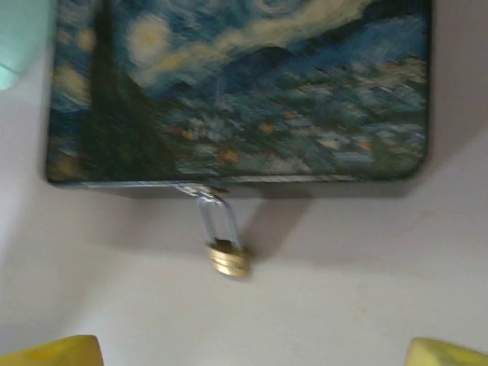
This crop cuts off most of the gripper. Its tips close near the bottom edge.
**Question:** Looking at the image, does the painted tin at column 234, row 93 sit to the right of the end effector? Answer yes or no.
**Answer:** No

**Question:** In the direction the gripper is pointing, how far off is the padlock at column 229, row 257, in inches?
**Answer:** Approx. 6.0 in.

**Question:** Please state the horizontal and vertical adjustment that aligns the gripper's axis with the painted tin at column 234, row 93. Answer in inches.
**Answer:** Move 0.4 in to the left and 1.8 in up.

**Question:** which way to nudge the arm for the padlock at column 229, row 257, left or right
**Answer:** Left, that's it.

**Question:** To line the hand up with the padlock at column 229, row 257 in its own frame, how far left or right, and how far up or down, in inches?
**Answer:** Aligning the claw with the padlock at column 229, row 257 in the end effector's frame takes 0.7 in to the left and 2.6 in down.

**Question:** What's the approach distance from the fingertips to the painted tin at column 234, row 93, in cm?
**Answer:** 13.8 cm or so.

